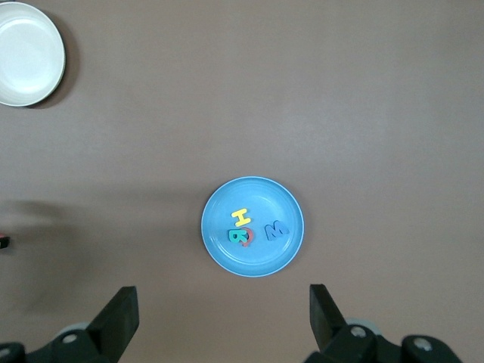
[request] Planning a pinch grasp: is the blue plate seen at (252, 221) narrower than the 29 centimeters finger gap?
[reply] yes
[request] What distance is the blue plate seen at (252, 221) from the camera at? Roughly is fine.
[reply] approx. 58 centimeters
